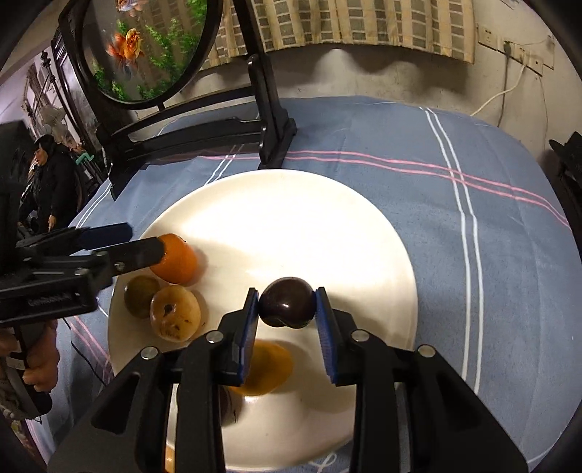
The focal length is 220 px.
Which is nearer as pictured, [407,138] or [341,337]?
[341,337]

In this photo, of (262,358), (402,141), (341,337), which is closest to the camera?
(341,337)

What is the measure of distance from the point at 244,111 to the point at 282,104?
0.081 m

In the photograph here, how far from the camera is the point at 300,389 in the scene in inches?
4.75

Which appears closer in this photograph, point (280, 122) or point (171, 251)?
point (171, 251)

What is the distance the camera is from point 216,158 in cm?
32.4

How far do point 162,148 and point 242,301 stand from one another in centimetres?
32.0

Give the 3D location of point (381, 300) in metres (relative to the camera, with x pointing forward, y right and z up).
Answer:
(0.134, 0.062, -0.041)

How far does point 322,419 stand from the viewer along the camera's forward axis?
0.099 metres

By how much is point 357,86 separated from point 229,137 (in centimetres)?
69.4

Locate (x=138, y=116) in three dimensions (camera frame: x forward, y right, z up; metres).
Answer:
(1.096, -1.011, 0.816)

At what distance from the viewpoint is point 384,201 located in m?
0.195

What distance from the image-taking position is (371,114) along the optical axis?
0.970 feet

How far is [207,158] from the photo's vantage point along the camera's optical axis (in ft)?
1.074

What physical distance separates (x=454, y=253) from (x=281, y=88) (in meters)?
0.930

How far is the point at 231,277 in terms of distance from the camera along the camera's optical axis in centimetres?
18.6

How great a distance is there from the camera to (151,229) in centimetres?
20.9
